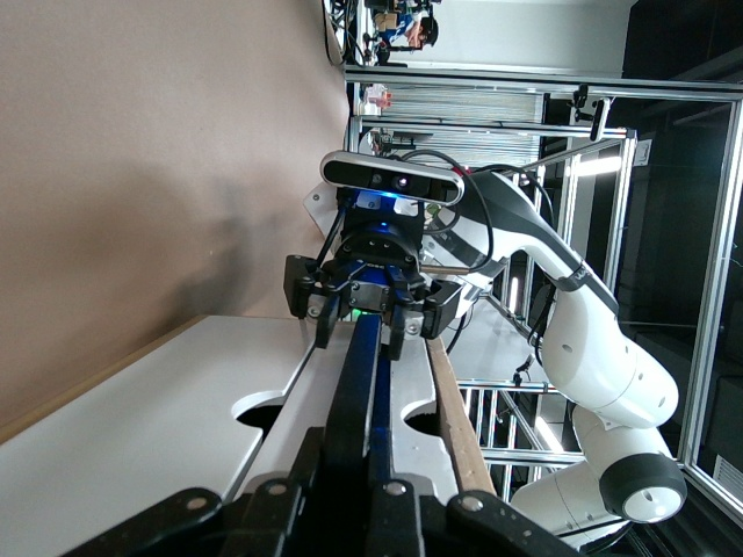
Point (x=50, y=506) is 2.2 in above the table.
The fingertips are 6.1 in off the table.
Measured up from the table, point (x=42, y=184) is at 0.0 in.
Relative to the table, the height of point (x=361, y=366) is 6.2 in.
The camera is 6.6 in above the table.
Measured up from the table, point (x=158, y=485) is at 3.4 in.
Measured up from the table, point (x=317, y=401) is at 5.3 in.
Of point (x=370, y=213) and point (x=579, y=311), point (x=579, y=311) is higher.
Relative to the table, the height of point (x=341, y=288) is 5.2 in.
